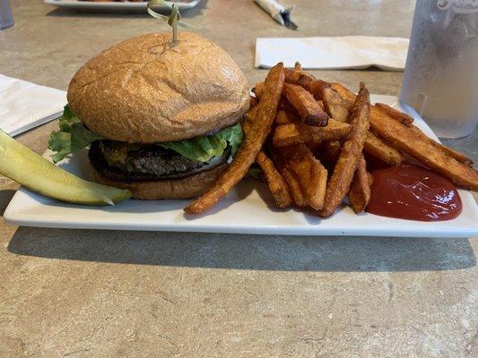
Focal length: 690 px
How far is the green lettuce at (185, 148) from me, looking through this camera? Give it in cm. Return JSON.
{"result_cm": 42.2}
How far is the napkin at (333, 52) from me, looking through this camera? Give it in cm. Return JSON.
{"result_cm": 69.0}
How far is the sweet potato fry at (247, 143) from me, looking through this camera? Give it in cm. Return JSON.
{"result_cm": 44.1}
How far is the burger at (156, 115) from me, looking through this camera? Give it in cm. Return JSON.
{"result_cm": 40.8}
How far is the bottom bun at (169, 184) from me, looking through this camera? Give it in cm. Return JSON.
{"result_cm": 43.0}
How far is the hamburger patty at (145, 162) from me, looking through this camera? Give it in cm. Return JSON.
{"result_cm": 42.7}
